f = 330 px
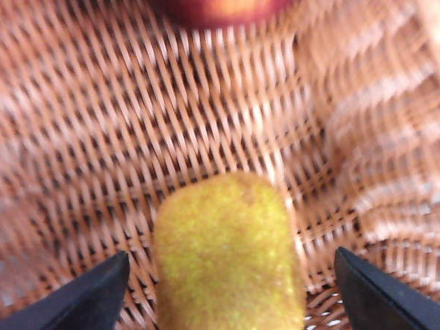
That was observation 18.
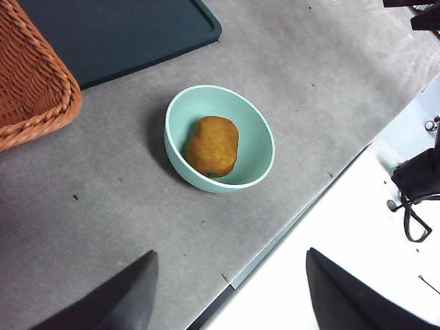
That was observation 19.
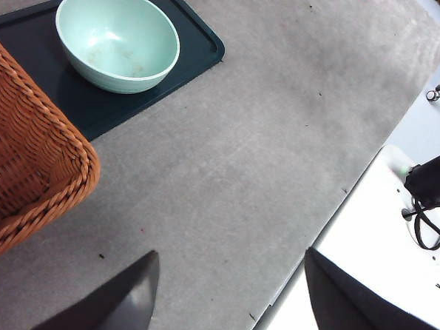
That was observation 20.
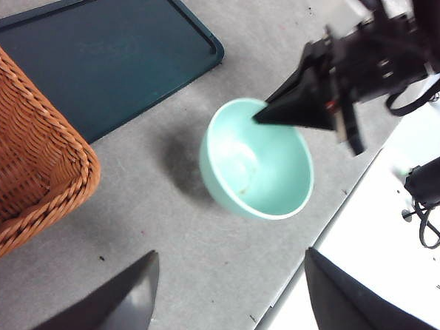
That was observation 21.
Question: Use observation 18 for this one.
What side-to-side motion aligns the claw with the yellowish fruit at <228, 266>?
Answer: 0.1 in left

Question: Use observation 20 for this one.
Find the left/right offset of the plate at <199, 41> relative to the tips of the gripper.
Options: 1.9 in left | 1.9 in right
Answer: 1.9 in left

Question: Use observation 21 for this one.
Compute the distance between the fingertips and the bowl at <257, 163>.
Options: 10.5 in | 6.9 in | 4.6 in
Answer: 10.5 in

